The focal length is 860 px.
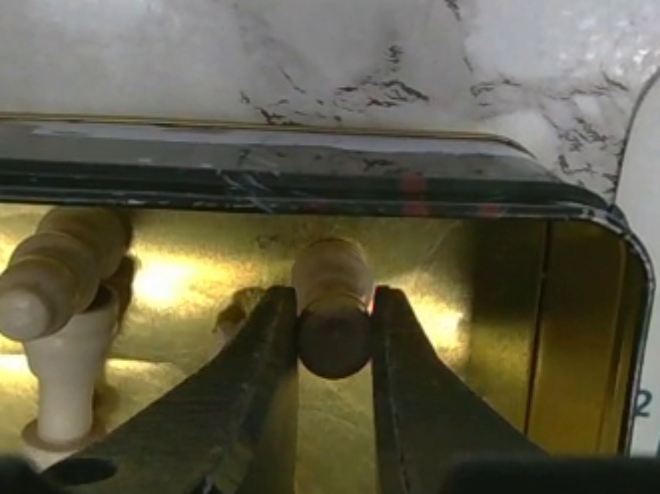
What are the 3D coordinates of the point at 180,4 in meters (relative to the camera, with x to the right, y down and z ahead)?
(-0.028, -0.046, 0.162)

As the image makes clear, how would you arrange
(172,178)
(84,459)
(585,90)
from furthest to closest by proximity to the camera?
(585,90)
(172,178)
(84,459)

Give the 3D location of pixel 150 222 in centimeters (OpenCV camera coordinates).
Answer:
(-3.5, -0.5, 17.1)

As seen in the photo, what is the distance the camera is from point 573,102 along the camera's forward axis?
17.1cm

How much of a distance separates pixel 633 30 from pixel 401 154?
5.5 cm

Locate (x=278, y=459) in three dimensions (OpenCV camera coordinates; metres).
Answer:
(-0.006, 0.024, 0.100)

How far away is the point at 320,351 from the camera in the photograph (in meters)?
0.131

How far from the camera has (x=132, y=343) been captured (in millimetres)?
177

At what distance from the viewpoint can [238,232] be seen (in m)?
0.172

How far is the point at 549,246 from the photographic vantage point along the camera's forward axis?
6.84 inches

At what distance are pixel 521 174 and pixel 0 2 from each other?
0.329 feet

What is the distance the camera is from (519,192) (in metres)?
0.126

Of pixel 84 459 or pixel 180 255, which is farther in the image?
pixel 180 255

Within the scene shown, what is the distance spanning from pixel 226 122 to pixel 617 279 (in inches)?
3.16

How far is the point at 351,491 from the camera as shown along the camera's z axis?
0.623ft

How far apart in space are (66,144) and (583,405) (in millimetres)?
97

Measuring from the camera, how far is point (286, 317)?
130mm

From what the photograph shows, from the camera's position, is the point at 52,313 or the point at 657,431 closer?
the point at 52,313

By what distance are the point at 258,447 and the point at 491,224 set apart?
10.1 cm

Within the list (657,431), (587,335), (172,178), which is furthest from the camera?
(657,431)

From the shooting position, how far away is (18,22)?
0.531 ft

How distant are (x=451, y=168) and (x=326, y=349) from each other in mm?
36

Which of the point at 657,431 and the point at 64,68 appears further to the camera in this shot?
the point at 657,431
